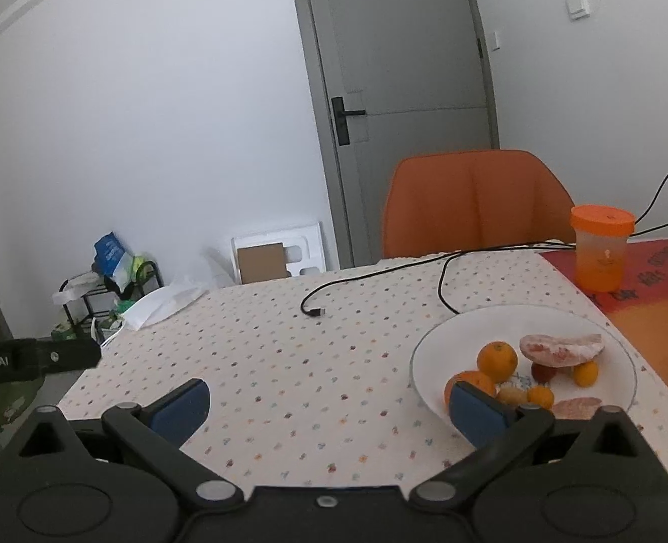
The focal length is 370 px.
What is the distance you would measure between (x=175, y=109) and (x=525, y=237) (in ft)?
5.402

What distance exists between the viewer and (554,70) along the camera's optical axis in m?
1.006

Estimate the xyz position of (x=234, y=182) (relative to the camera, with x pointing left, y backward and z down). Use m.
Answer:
(0.485, -1.757, -0.436)

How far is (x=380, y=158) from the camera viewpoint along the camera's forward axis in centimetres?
170.7

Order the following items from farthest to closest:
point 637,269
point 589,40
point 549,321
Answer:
1. point 589,40
2. point 637,269
3. point 549,321

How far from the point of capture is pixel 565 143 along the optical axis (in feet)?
3.554

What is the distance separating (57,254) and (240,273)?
125.7 cm

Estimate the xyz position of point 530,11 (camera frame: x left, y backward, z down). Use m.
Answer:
(-0.727, -0.994, -0.974)

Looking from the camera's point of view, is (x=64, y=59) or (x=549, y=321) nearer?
(x=549, y=321)

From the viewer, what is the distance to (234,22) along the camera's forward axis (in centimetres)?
147.0

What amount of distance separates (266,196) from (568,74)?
4.650ft

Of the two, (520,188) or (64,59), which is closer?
(520,188)

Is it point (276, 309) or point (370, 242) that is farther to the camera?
point (370, 242)

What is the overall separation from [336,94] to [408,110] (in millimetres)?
344

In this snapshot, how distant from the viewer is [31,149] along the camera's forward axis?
1628 mm

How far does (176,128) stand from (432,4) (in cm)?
139.9

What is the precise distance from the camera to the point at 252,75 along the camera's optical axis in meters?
1.574

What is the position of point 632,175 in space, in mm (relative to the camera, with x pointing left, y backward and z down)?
(-821, -768, -278)

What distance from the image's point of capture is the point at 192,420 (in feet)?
0.369

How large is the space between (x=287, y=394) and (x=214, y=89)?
5.498 ft

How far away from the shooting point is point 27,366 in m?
0.141

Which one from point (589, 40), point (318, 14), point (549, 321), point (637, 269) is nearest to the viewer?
point (549, 321)

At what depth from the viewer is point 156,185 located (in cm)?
175.2
